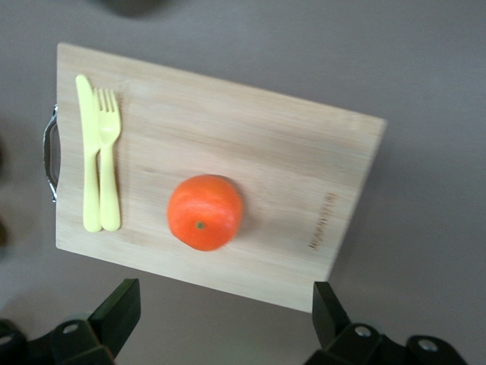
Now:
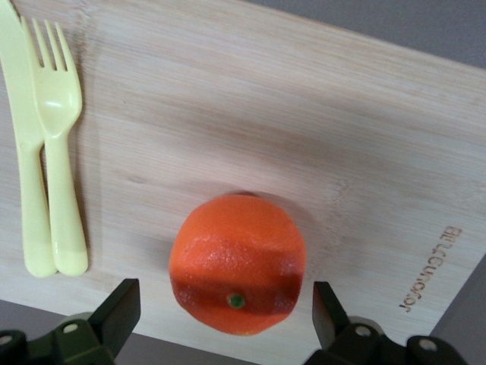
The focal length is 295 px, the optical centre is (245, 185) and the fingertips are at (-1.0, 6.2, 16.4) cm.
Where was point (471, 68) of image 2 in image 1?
[323, 105]
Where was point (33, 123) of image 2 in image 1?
[94, 140]
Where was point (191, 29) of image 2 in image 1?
[177, 89]
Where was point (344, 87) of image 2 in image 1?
[258, 116]
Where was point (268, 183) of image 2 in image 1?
[222, 170]
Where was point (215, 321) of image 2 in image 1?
[191, 241]
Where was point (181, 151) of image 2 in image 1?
[174, 153]
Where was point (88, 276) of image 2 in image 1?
[119, 232]
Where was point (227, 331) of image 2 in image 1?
[198, 246]
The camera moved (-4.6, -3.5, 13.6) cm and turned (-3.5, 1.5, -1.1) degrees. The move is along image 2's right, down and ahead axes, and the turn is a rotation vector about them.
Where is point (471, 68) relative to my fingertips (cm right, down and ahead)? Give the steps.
In image 1: (323, 105)
Lens distortion: small
With the camera's turn undone = (323, 105) rotated by (3.5, -1.5, 1.1) degrees = (318, 87)
Disparity in x = 318 - 471 = -153 px
Pixels from centre = 318 - 245 = 73 px
Depth = (focal length · move right - pixels from centre · move ahead) / disparity = (295 · (-4.6) - 73 · 13.6) / (-153) = (-1357 - 992.8) / (-153) = -2349.8 / (-153) = 15.4 cm
Right of the camera = (x - centre x) · depth / focal length = (471 - 245) · 15.4 / 295 = 11.8 cm
Down from the camera = (y - centre y) · depth / focal length = (68 - 185) · 15.4 / 295 = -6.1 cm
From the fingertips = (right, down, depth) - fingertips = (11.8, -6.1, 15.4) - (-1.0, 6.2, 16.4) = (12.8, -12.3, -1.0) cm
Between the fingers? no
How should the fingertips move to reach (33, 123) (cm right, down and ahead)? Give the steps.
In image 1: (94, 140)
Lens distortion: small
With the camera's turn undone = (94, 140) rotated by (3.5, -1.5, 1.1) degrees = (83, 118)
Disparity in x = 83 - 33 = 50 px
Pixels from centre = 83 - 245 = -162 px
Depth = (focal length · move right - pixels from centre · move ahead) / disparity = (295 · (-4.6) - (-162) · 13.6) / 50 = (-1357 - (-2203.2)) / 50 = 846.2 / 50 = 16.9 cm
Right of the camera = (x - centre x) · depth / focal length = (33 - 245) · 16.9 / 295 = -12.1 cm
Down from the camera = (y - centre y) · depth / focal length = (123 - 185) · 16.9 / 295 = -3.6 cm
From the fingertips = (right, down, depth) - fingertips = (-12.1, -3.6, 16.9) - (-1.0, 6.2, 16.4) = (-11.1, -9.8, 0.5) cm
Between the fingers? no
